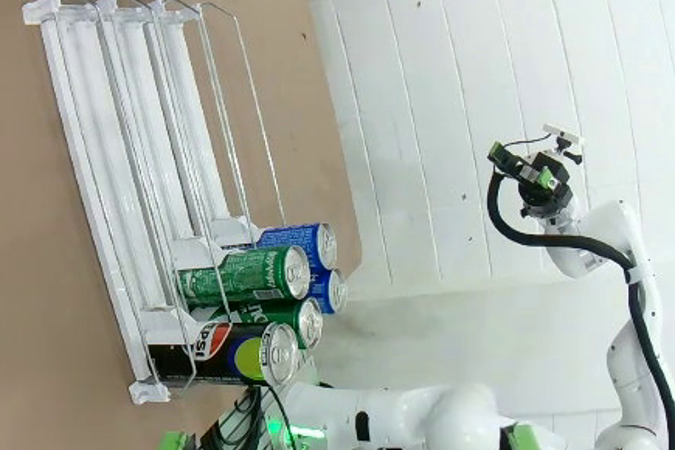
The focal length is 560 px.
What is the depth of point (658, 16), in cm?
135.4
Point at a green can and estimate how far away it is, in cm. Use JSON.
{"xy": [256, 273], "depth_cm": 51.8}
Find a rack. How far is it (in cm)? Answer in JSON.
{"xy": [160, 219], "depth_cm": 55.9}
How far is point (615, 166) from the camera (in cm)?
157.4
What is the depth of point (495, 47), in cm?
164.3
